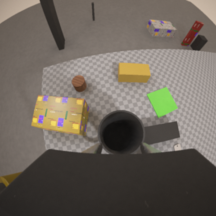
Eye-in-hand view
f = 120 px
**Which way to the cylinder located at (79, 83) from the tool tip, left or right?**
Left.

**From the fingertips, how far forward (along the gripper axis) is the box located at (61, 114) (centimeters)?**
Looks like 10.3 cm.

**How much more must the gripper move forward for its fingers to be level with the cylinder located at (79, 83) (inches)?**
7.0 in or so.

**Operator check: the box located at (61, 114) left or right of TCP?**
Hmm, left.

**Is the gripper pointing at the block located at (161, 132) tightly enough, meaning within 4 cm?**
no

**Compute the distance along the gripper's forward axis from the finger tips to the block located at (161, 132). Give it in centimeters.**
I'd say 13.6 cm.

